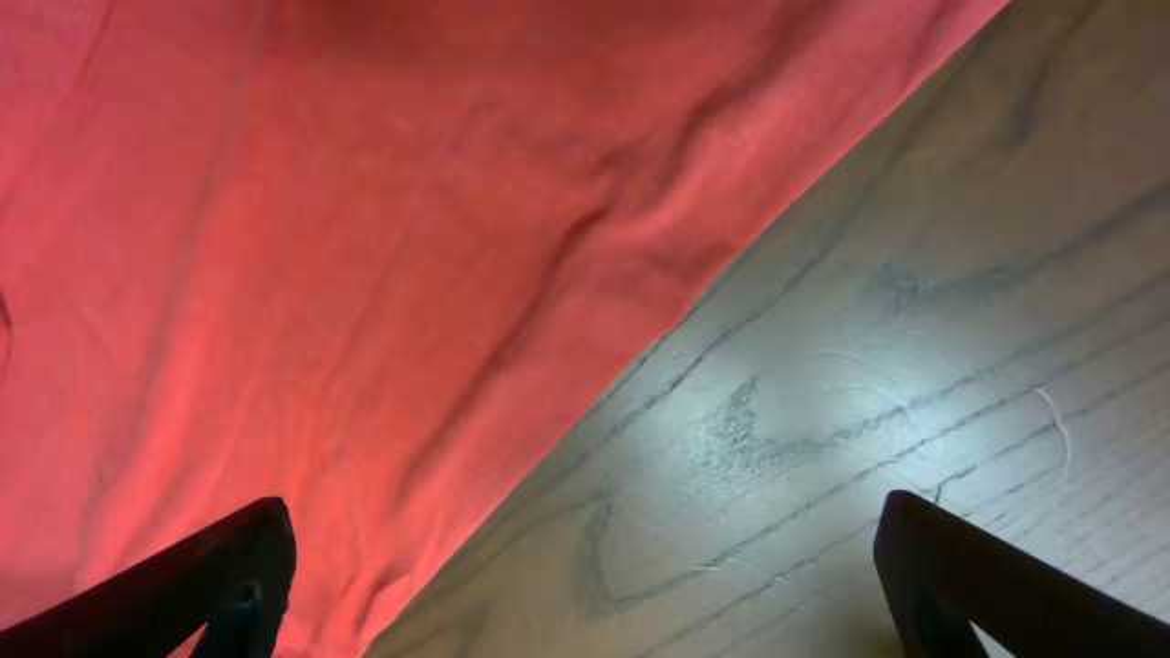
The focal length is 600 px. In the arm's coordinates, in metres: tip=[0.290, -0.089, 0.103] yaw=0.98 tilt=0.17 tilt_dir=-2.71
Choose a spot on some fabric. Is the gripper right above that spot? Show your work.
Fabric: pixel (372, 211)
Spot straight below the gripper: (630, 318)
Offset right in the picture ≈ -0.089 m
Offset up in the picture ≈ 0.033 m
Picture right, in the arm's axes = (cos(yaw), sin(yaw)) = (cos(0.98), sin(0.98)) = (0.557, 0.830)
Picture up, in the arm's axes = (-sin(yaw), cos(yaw)) = (-0.830, 0.557)
Move = offset right × picture right + offset up × picture up = -0.089 × (0.557, 0.830) + 0.033 × (-0.830, 0.557) = (-0.077, -0.055) m
New position = tip + move = (0.290, -0.089) + (-0.077, -0.055) = (0.213, -0.144) m
Length of the move = √((-0.077)² + (-0.055)²) = 0.095 m
Lined up (within 0.02 m)? 0.095 ≥ 0.02, so no
